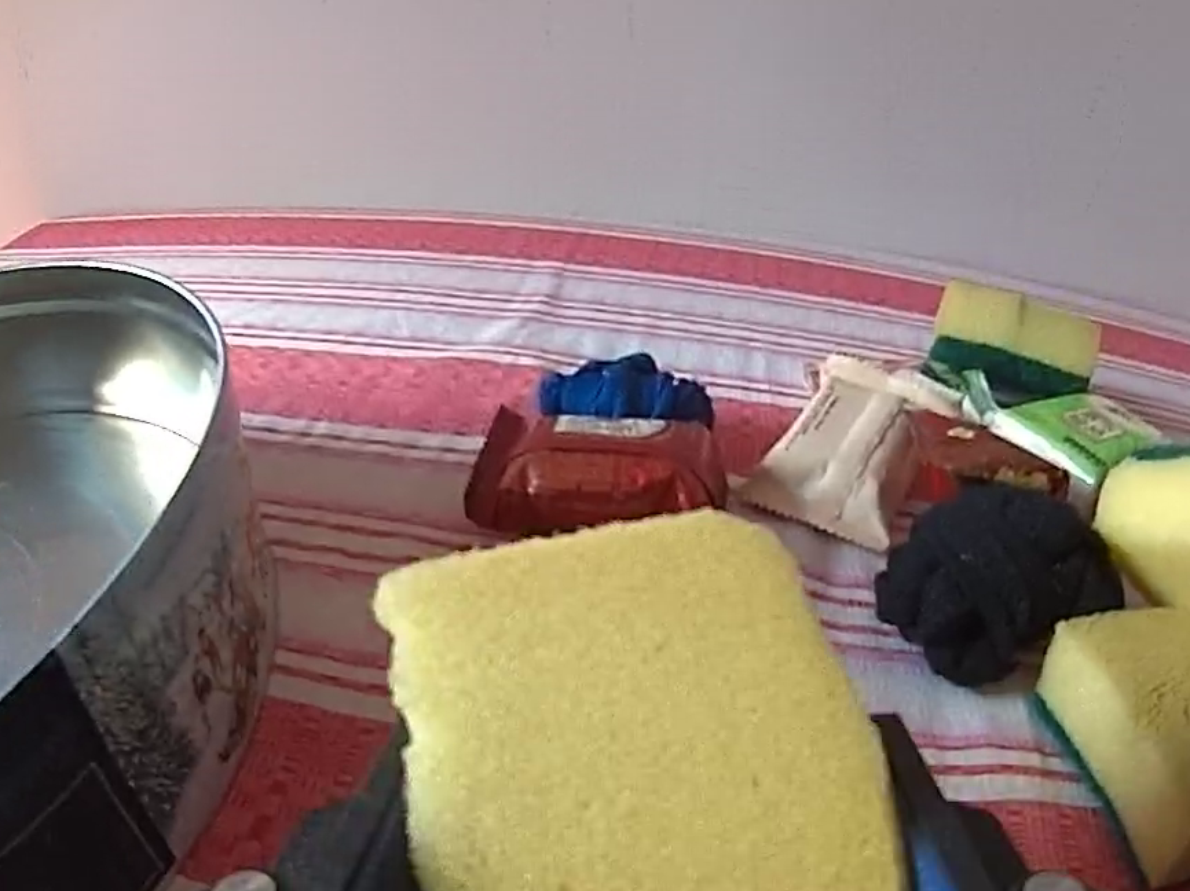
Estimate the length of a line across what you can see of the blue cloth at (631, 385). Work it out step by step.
True size ≈ 5.7 cm
Endpoints: (539, 381), (706, 390)
Size in the image = √((706 − 539)² + (390 − 381)²) = 167 px
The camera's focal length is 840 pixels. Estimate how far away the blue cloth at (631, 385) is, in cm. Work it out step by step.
Distance = focal length × true size ÷ size in the image = 840 × 5.7 ÷ 167 = 28.7 cm
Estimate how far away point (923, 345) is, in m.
0.392
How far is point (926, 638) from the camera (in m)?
0.217
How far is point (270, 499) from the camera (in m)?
0.255
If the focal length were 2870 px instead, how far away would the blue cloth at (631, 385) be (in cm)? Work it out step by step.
Distance = focal length × true size ÷ size in the image = 2870 × 5.7 ÷ 167 = 98.0 cm
